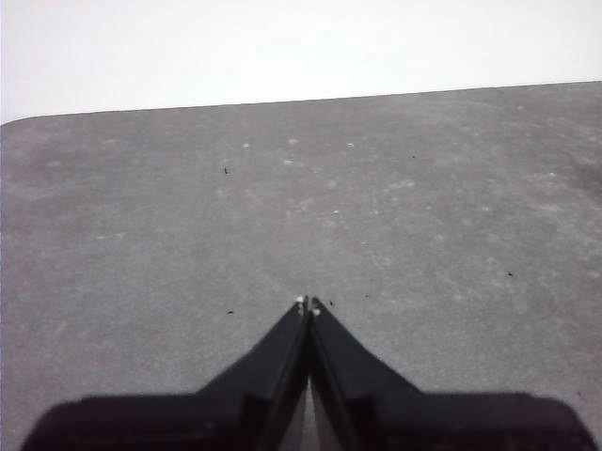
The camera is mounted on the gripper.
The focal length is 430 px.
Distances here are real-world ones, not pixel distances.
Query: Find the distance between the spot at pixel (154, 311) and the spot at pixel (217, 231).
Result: 10.9 centimetres
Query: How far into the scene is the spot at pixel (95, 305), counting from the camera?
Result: 31.5 centimetres
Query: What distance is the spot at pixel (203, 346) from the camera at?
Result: 28.1 centimetres
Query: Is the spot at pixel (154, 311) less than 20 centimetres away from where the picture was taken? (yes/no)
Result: No
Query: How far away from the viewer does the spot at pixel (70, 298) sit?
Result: 32.2 centimetres
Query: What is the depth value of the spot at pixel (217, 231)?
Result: 39.9 centimetres
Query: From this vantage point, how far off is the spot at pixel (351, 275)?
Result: 34.2 centimetres
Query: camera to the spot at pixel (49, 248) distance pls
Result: 37.7 centimetres
